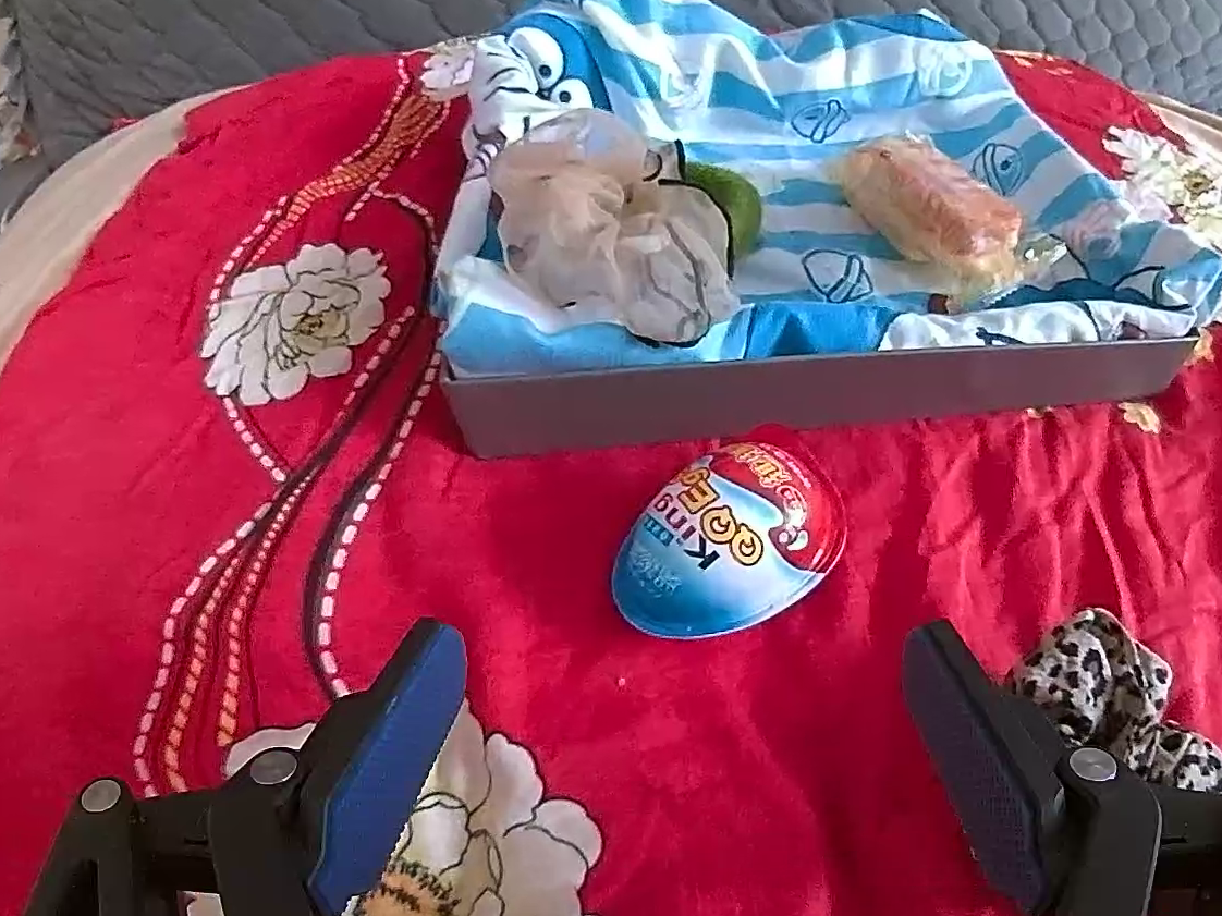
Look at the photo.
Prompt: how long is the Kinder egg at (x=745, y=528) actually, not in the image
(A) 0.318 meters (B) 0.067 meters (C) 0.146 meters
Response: B

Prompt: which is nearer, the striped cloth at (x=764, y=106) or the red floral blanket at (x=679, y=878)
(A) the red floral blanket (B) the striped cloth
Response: A

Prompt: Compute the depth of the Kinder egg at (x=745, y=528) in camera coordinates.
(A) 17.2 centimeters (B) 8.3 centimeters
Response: A

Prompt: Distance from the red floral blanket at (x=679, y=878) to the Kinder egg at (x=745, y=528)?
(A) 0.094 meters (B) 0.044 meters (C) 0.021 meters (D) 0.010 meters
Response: A

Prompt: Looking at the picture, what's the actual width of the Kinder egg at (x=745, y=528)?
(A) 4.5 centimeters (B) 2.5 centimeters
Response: A

